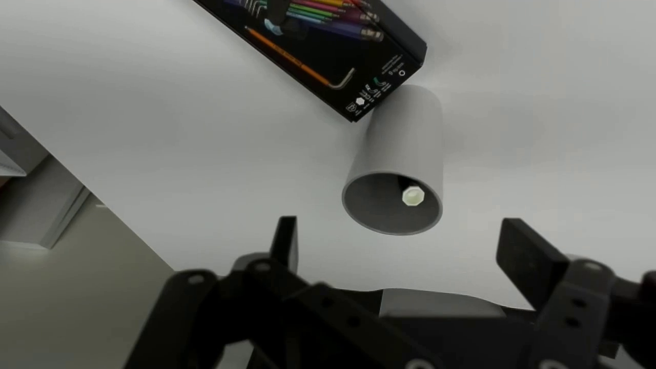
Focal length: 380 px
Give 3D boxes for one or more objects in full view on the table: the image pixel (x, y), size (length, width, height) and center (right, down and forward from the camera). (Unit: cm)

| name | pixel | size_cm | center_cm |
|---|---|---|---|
| gray cylindrical cup | [394, 185] | [8.0, 8.0, 14.0] | [6.6, -2.4, 34.8] |

